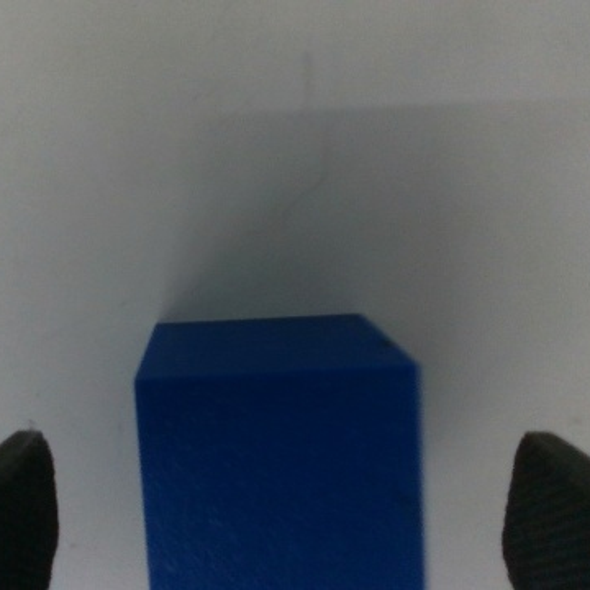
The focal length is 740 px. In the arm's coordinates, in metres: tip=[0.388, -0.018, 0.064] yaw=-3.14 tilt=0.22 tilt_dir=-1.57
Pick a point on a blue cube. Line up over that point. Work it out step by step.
Blue cube: pixel (279, 399)
Spot straight below the gripper: (279, 465)
Gap right in the image ~ 0.000 m
Gap up in the image ~ 0.012 m
Image right, in the arm's axes = (cos(yaw), sin(yaw)) = (cos(-3.14), sin(-3.14)) = (-1.000, -0.002)
Image up, in the arm's axes = (-sin(yaw), cos(yaw)) = (0.002, -1.000)
Move = gap right * image right + gap up * image up = 0.000 * (-1.000, -0.002) + 0.012 * (0.002, -1.000) = (0.000, -0.012) m
New position = tip + move = (0.388, -0.018) + (0.000, -0.012) = (0.388, -0.030) m
Distance to move = sqrt(0.000**2 + (-0.012)**2) = 0.012 m
Lined up already (within 0.02 m)? 0.012 < 0.02, so yes
